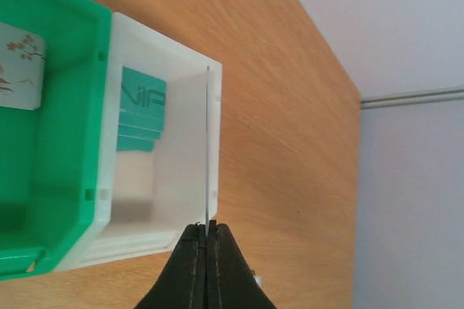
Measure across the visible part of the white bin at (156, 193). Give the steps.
Actual size ≈ 18.2 cm
Edge pixels: (132, 256), (180, 44)
Size in pixels = sqrt((180 - 132)^2 + (256 - 44)^2) = 217 px
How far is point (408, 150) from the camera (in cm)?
84.4
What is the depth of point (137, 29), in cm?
22.8
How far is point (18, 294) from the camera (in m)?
0.228
